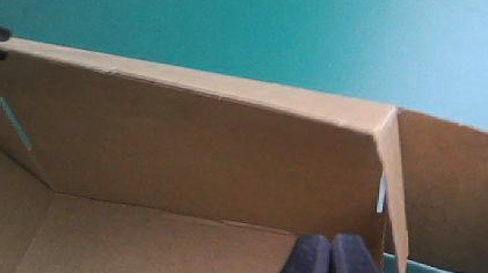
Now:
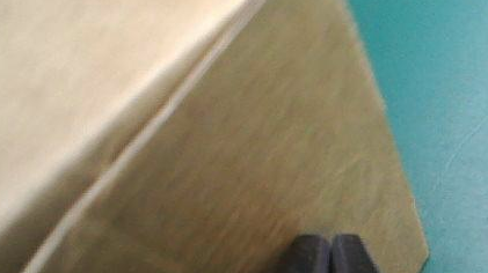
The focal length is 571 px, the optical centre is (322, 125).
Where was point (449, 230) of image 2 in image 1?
out of view
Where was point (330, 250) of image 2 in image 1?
on the gripper
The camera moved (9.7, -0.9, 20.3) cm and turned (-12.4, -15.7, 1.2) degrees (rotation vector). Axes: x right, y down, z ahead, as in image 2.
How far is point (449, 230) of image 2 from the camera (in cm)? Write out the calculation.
In image 1: out of view, so can't triangulate
Estimated depth ≈ 23.9 cm
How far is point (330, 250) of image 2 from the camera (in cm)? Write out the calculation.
In image 1: it moves with the camera, so can't triangulate
Estimated depth ≈ 11.1 cm
